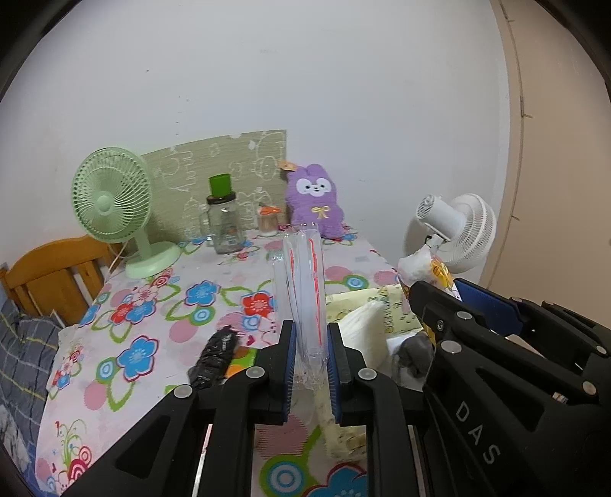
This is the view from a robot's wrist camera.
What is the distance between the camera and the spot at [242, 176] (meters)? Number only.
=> 0.604
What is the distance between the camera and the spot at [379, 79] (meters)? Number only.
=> 0.530
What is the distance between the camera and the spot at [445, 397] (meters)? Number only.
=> 0.052
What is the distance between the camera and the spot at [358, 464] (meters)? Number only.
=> 0.170
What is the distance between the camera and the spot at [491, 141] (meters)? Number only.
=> 0.706
